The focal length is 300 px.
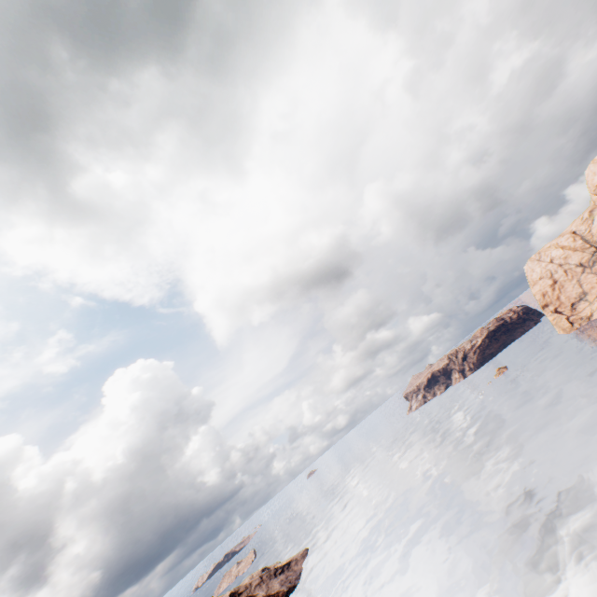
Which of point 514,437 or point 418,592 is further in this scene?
point 514,437

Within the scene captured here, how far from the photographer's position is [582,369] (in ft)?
245

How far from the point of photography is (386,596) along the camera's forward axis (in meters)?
53.4

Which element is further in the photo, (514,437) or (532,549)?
(514,437)

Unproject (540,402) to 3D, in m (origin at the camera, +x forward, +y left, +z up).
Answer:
(75.81, -61.48, -26.42)

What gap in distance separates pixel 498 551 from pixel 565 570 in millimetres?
11273

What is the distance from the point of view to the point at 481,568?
142 feet

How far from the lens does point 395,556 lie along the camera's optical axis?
62812 mm

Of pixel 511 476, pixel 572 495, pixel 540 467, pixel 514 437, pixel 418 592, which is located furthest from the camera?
pixel 514 437

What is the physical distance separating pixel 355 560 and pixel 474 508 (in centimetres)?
3563

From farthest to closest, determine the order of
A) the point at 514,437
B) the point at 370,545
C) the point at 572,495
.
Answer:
the point at 370,545 → the point at 514,437 → the point at 572,495

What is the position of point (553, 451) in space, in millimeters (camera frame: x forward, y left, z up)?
(54969, -46981, -28086)

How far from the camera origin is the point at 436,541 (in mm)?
56969

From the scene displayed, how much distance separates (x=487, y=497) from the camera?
57.2 metres

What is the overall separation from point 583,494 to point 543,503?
6082mm

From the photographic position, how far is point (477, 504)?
190ft

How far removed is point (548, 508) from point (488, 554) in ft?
36.6

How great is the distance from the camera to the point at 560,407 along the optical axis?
66.8 metres

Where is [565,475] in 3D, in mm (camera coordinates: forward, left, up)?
(47375, -42415, -28055)

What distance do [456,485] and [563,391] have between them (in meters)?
34.5

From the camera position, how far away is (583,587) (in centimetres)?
3147

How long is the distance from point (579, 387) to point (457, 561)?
48.6 metres

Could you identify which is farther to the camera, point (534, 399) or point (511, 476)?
point (534, 399)
